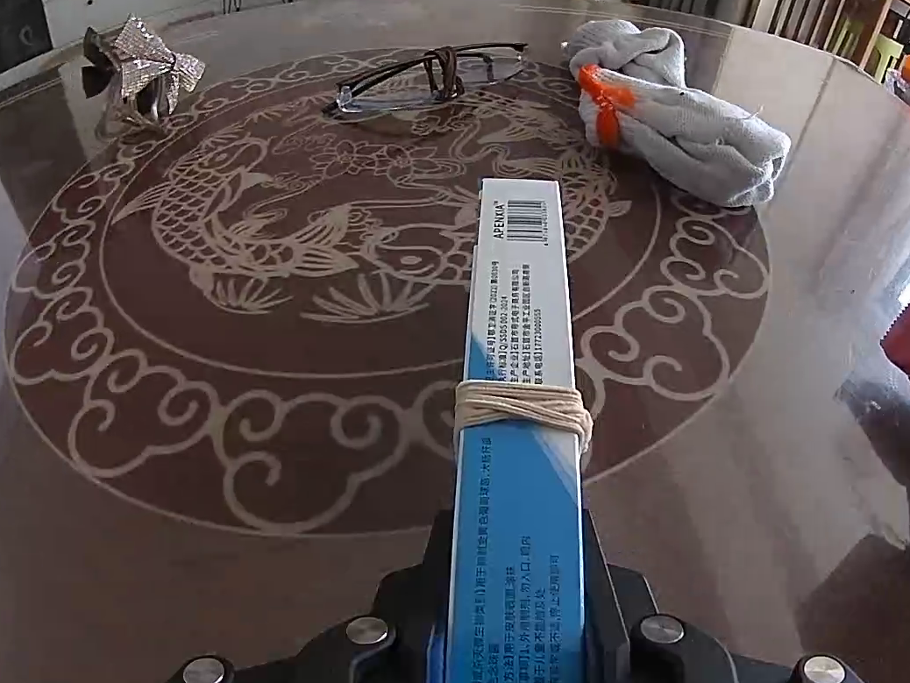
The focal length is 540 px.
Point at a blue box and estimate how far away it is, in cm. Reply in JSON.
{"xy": [521, 466], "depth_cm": 9.1}
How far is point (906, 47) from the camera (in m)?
1.49
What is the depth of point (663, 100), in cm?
20.6
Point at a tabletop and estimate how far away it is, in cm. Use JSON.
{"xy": [170, 484], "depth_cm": 12.6}
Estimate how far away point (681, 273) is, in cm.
19.5
